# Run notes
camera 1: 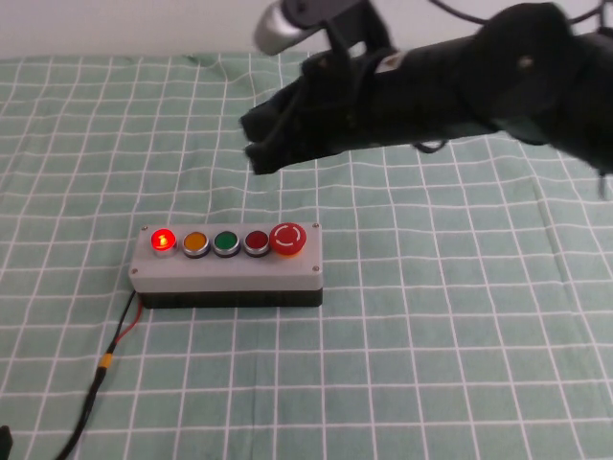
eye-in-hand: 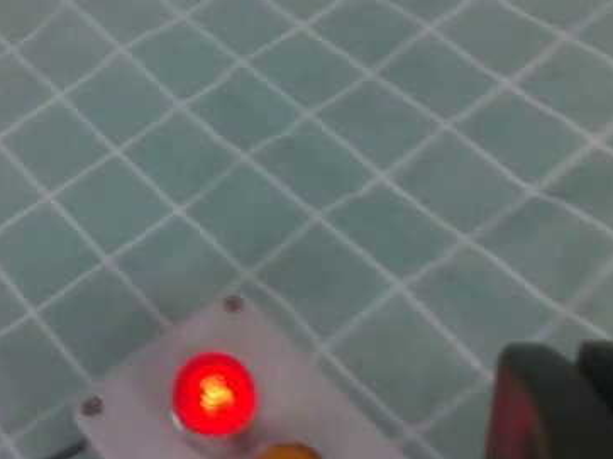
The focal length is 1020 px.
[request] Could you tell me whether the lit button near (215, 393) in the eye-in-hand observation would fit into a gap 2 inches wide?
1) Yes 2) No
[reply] 1)
